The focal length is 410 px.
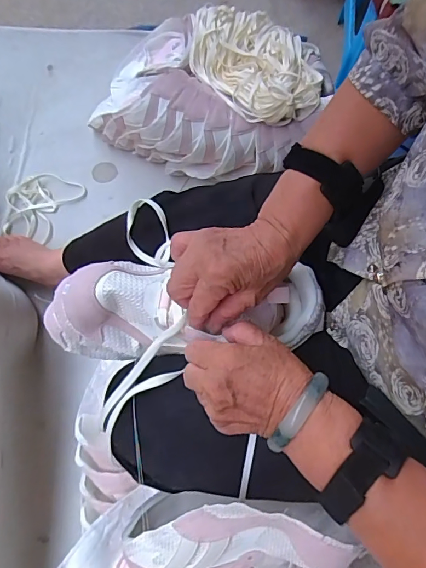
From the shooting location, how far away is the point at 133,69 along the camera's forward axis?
91.0cm

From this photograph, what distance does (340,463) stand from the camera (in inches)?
10.90

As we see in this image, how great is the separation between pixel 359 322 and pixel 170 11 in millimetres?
998

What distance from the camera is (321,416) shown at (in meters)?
0.293

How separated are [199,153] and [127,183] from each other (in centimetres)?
19.3

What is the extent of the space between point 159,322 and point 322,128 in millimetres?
227

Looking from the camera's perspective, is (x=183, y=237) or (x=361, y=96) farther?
(x=183, y=237)

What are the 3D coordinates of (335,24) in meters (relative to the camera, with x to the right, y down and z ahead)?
(0.311, -0.660, 0.954)

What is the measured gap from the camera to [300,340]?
417 millimetres

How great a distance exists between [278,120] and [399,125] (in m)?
0.410

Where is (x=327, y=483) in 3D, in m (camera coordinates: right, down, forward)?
(0.079, 0.132, 0.283)

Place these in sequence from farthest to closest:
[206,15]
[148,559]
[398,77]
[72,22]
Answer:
[72,22] > [206,15] > [148,559] > [398,77]

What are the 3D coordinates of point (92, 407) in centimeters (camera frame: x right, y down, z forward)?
(-16.9, 17.7, 67.1)

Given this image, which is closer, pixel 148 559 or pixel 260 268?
pixel 260 268

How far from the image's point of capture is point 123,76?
3.033ft

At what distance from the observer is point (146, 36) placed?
925mm

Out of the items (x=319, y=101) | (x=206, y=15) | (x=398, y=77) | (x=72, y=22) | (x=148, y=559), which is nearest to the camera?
(x=398, y=77)

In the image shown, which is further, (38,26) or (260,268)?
(38,26)

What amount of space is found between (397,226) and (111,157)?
737 mm

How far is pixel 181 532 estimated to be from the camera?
0.361m

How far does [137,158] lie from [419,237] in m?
0.724

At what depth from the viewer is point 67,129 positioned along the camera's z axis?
941 mm

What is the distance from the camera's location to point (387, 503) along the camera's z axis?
0.261 metres
